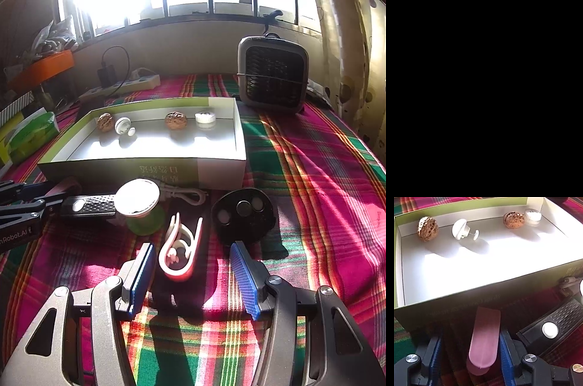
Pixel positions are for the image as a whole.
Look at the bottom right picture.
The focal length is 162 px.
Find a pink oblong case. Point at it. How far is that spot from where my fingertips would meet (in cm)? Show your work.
Where the fingertips would meet: pixel (470, 328), depth ~ 13.1 cm
Pink oblong case: pixel (484, 344), depth ~ 10.0 cm
Ahead = object depth - fingertip depth = 10.0 - 13.1 = -3.1 cm
Right of the fingertips ~ 0.9 cm
Down from the fingertips ~ 0.3 cm
Total distance = sqrt(ahead**2 + right**2 + down**2) = sqrt((-3.1)**2 + 0.9**2 + 0.3**2) = 3.2 cm
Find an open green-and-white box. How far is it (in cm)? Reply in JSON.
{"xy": [444, 303], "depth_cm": 10.7}
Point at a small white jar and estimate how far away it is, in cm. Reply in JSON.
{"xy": [532, 217], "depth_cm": 21.3}
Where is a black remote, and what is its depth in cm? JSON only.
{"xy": [552, 325], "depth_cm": 10.6}
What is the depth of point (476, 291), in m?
0.109
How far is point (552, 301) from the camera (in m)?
0.144
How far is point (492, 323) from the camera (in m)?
0.111
